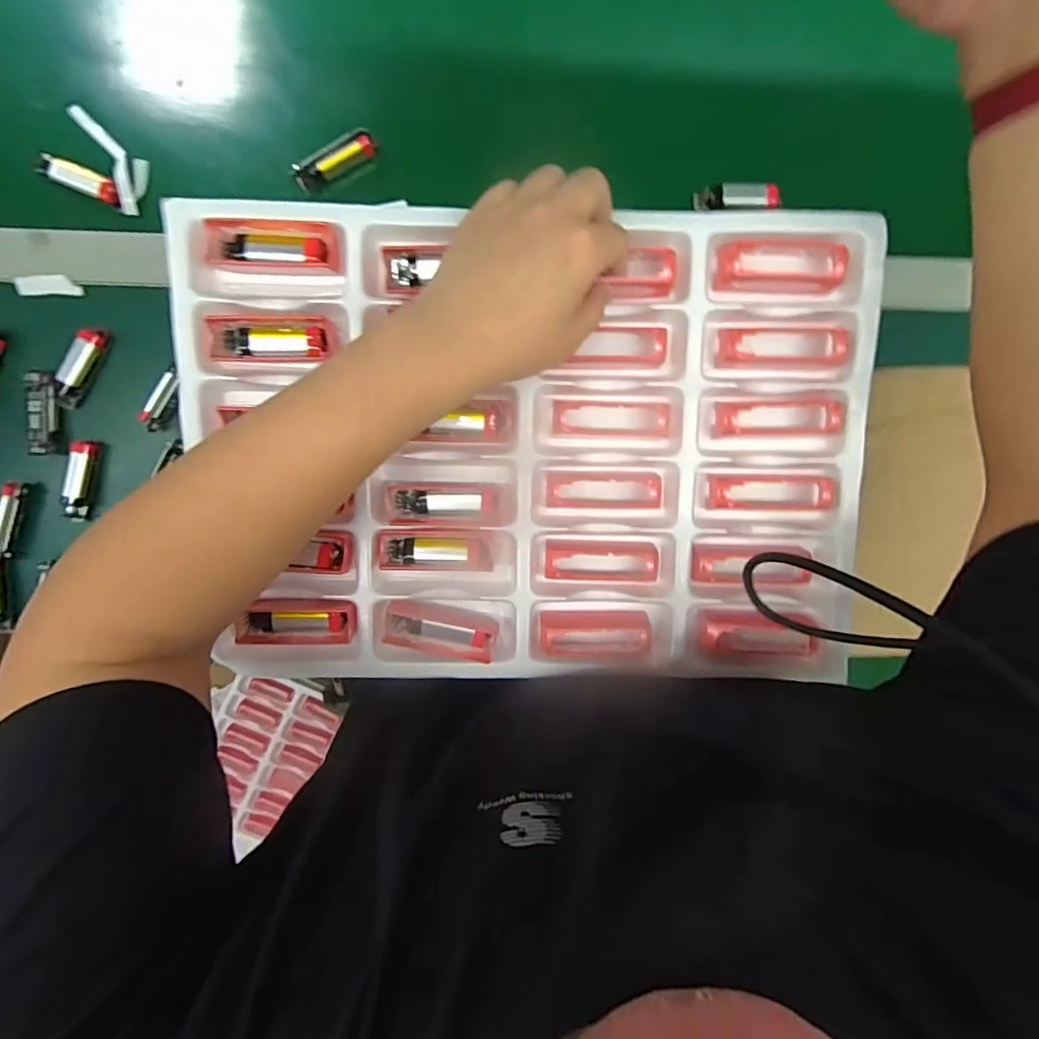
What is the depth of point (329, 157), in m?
0.404
